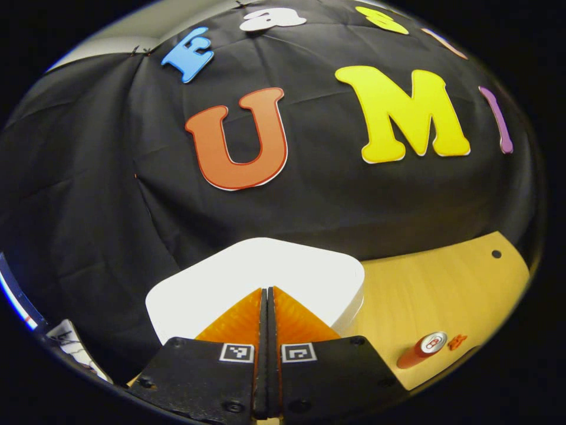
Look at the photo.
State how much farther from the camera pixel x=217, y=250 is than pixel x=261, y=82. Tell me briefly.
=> 0.21m behind.
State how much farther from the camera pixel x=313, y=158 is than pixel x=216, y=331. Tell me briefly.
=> 0.35m behind.
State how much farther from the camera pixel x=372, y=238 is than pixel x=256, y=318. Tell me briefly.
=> 0.38m behind.
